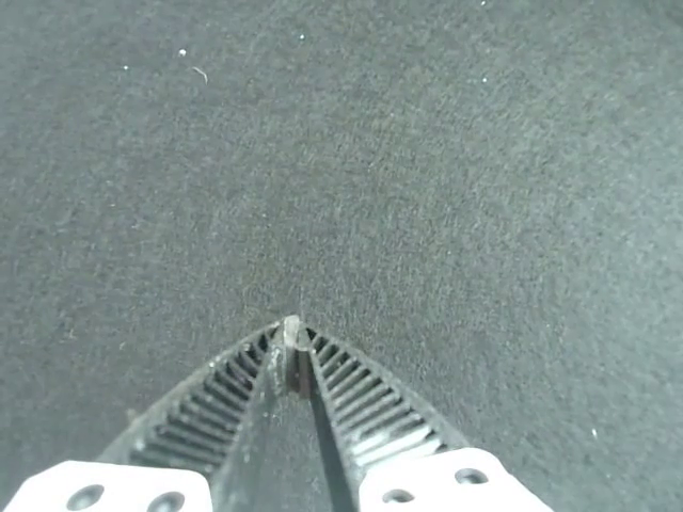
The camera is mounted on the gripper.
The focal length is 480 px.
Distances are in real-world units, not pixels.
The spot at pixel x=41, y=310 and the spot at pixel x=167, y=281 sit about 4.4 centimeters from each other.
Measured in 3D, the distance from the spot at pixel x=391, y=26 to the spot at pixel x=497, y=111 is 5.6 centimeters.
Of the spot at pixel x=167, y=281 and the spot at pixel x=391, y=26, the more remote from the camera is the spot at pixel x=391, y=26.
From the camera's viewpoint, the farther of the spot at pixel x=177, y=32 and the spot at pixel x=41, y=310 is the spot at pixel x=177, y=32.
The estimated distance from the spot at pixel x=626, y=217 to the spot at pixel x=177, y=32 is 18.3 centimeters.
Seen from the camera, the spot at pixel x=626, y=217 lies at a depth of 15.1 centimeters.
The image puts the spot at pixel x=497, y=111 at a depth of 17.1 centimeters.
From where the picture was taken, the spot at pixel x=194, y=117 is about 18.6 centimeters away.
